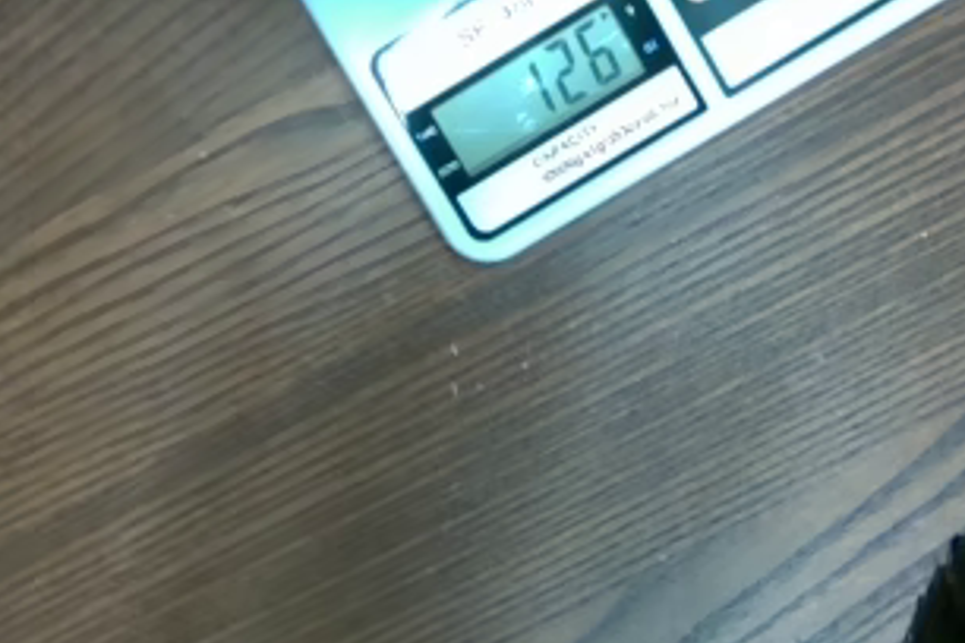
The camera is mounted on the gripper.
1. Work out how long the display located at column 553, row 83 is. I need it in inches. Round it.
about 2 inches
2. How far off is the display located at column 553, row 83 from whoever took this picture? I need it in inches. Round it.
about 10 inches
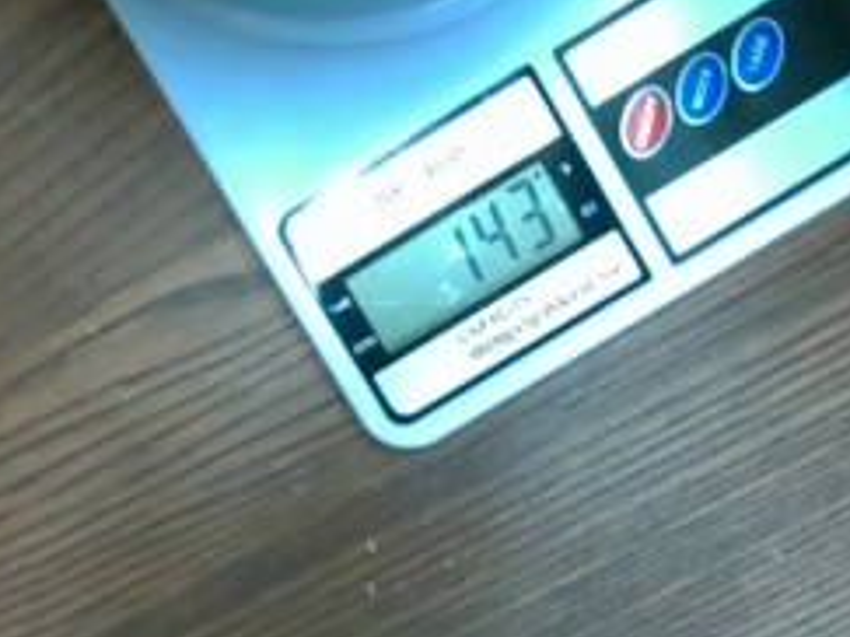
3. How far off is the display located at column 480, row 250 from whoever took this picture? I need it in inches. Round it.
about 10 inches
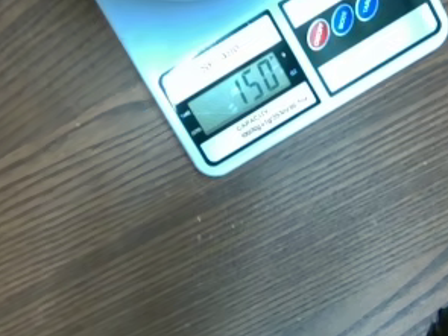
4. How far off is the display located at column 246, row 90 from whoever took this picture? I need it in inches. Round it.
about 10 inches
